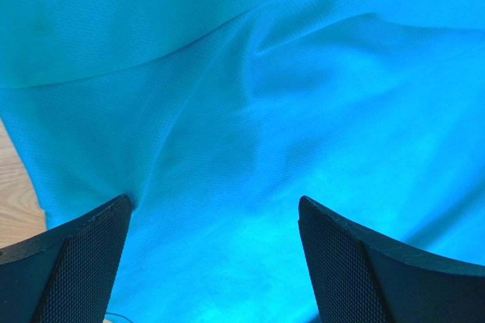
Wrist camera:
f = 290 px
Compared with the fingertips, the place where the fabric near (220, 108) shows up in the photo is higher.
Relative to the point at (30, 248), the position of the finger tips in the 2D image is higher.
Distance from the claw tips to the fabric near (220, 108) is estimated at 4.9cm.
